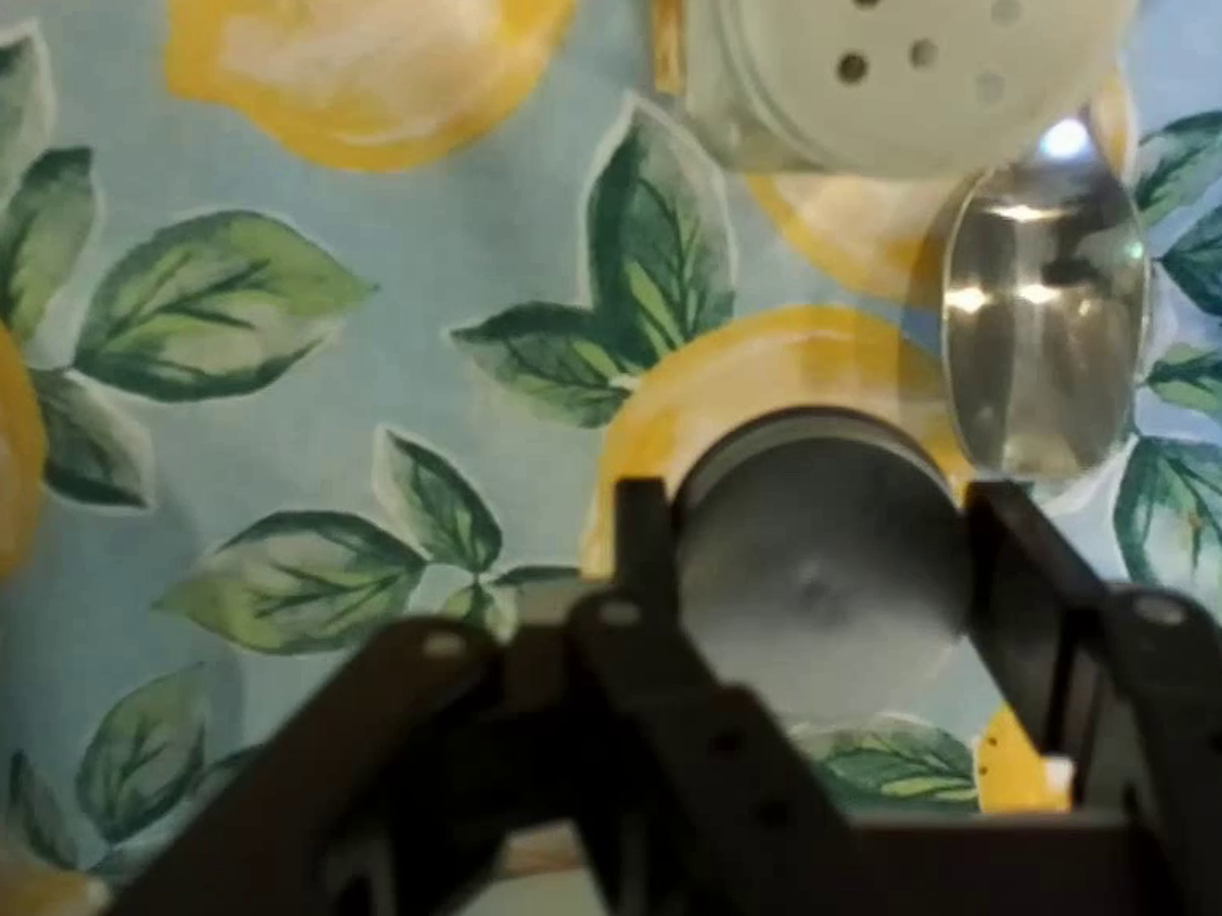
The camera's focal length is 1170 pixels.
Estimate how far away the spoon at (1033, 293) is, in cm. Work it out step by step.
True size ≈ 3.6 cm
Edge pixels: (943, 288), (1148, 301)
Size in the image = √((1148 − 943)² + (301 − 288)²) = 205 px
Depth = focal length × true size / size in the image = 1170 × 3.6 / 205 = 20.5 cm
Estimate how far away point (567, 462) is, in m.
0.23
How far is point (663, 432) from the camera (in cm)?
23.2
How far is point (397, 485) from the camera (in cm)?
23.5
